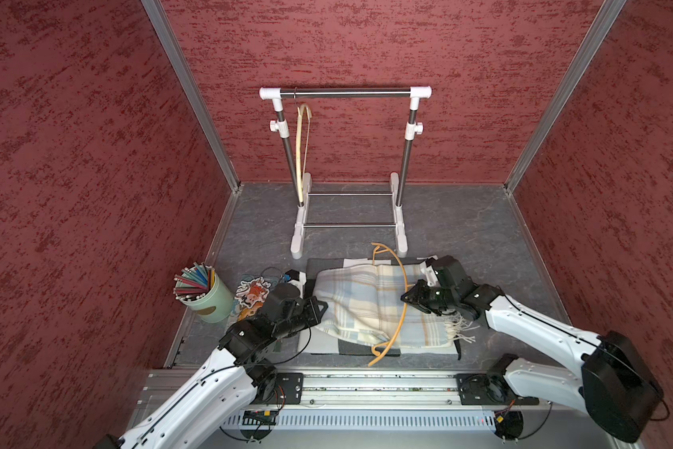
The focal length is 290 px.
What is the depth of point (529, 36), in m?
0.82
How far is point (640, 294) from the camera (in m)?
0.69
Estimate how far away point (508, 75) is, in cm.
91.1
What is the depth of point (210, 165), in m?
1.08
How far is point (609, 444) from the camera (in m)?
0.70
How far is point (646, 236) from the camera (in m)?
0.68
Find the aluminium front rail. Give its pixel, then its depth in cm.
(327, 390), 76.8 cm
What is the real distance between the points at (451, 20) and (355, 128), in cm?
43.7
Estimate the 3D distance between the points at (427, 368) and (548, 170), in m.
0.80
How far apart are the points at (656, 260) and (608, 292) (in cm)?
16.3
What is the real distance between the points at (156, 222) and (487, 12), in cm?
106.8
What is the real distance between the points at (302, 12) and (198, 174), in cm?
61.5
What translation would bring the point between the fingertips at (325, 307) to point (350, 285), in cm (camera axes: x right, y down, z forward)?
6.4, -3.8, 8.5
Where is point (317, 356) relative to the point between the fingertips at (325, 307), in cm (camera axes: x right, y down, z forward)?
-2.4, 14.2, 1.5
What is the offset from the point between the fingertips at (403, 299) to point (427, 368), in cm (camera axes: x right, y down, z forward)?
6.0, 18.0, -3.8
